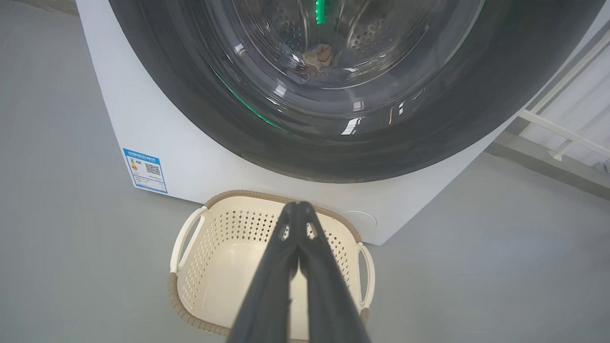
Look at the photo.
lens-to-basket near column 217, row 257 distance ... 439 millimeters
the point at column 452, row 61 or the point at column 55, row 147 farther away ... The point at column 55, row 147
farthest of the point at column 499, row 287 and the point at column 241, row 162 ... The point at column 499, row 287
